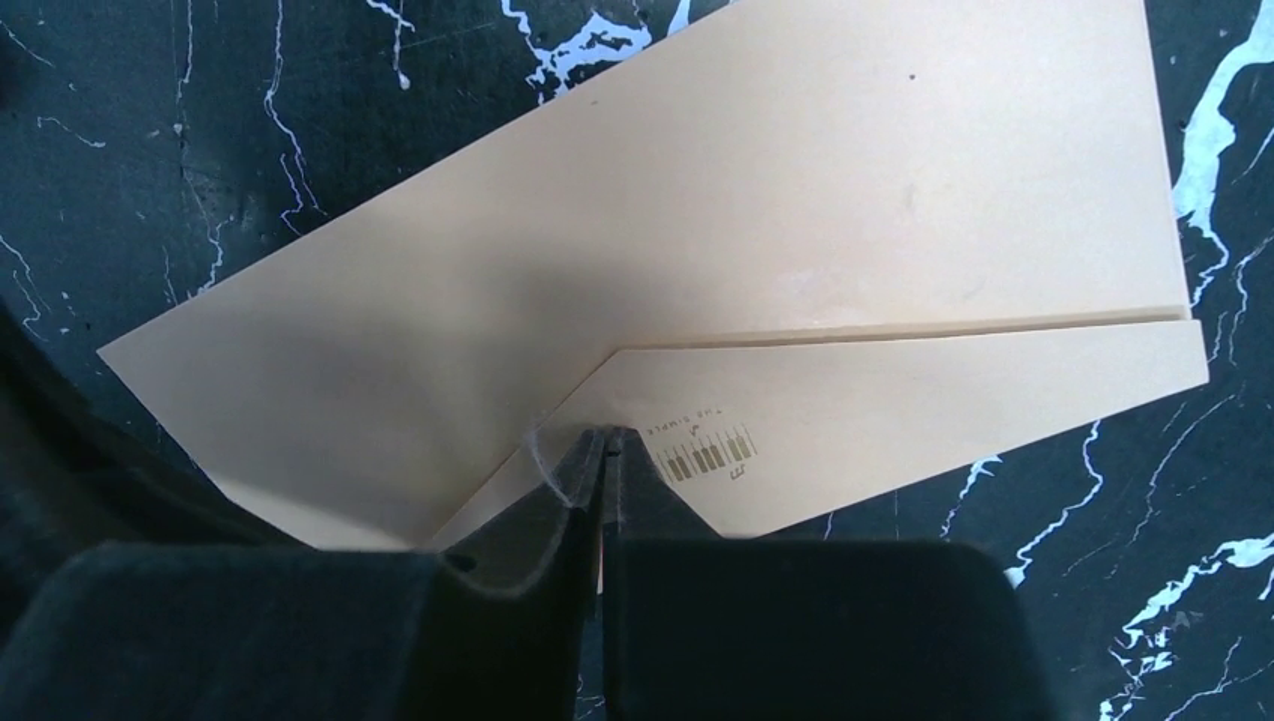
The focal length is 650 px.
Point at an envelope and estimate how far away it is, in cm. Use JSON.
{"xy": [807, 254], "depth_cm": 13.2}
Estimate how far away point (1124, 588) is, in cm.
16.6
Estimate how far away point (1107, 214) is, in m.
0.13
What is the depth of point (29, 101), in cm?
12.7
